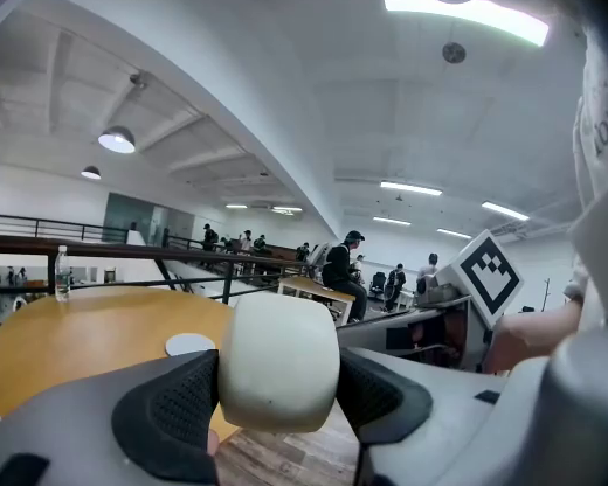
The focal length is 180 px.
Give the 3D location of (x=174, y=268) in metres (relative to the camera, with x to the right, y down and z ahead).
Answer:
(-4.326, 0.770, 4.951)

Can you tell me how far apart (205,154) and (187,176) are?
1.964 m

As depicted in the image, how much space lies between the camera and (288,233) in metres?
6.902

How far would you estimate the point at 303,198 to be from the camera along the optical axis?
314.0 centimetres

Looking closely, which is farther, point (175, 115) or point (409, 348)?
point (175, 115)

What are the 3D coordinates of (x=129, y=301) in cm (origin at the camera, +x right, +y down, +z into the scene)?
(-77.1, 24.6, 53.0)

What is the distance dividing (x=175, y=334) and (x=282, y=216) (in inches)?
267.73

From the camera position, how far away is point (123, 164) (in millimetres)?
3670

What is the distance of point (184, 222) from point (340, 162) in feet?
21.084

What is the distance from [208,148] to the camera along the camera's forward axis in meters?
4.247

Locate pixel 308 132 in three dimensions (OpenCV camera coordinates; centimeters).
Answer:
(10.7, -181.7, 272.6)

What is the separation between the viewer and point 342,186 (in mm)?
5315

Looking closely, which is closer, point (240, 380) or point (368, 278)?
point (240, 380)

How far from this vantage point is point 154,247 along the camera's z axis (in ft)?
2.879

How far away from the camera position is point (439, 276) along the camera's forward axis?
0.581 feet

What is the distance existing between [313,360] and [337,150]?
14.512ft

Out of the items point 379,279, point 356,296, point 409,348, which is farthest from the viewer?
point 379,279

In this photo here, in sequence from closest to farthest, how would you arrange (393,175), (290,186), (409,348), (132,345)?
1. (409,348)
2. (132,345)
3. (290,186)
4. (393,175)

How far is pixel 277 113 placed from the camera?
1.831 metres

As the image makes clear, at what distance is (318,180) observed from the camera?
11.745 feet

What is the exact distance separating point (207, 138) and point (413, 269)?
299.08 inches

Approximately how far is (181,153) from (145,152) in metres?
1.396

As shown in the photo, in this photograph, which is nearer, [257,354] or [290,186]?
[257,354]
